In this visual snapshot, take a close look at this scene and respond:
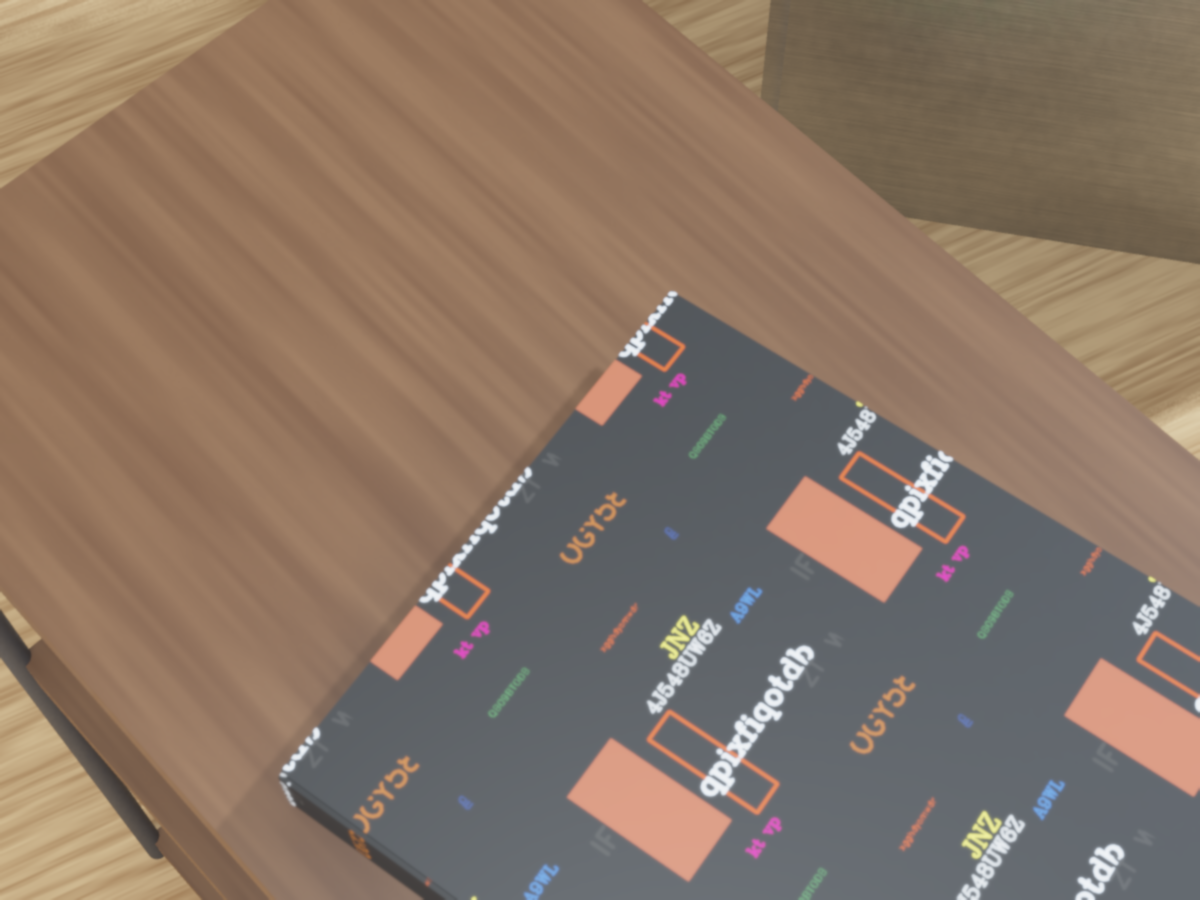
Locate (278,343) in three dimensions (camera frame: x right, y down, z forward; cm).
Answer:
(-6.8, -2.3, 42.9)

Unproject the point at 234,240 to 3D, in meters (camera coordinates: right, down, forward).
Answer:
(-0.080, -0.046, 0.441)

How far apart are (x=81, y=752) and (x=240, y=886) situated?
0.402 feet

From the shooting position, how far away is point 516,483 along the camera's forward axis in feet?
1.296

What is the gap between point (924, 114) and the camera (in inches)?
33.09

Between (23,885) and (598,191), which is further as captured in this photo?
(23,885)

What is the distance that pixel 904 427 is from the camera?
41.8 cm

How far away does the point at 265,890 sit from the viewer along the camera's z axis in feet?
1.255

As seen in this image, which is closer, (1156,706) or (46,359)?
(1156,706)

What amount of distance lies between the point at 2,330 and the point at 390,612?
0.354 ft

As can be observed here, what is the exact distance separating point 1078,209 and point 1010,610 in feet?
1.739

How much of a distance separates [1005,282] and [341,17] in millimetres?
488

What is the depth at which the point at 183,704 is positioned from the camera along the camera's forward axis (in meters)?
0.392

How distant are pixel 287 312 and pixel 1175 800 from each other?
206mm

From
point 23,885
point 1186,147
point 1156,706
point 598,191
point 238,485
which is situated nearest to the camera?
point 1156,706

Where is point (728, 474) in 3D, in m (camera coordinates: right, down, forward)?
(0.025, 0.005, 0.395)

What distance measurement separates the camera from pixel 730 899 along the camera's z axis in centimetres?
35.7

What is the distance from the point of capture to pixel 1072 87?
807 mm

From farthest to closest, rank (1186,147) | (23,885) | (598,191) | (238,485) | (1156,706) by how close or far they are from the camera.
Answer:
(1186,147) > (23,885) > (598,191) > (238,485) > (1156,706)

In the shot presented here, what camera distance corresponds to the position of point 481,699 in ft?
1.229

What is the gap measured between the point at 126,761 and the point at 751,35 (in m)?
0.515

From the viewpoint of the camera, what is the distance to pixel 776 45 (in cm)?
82.5

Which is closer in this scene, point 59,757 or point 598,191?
point 598,191
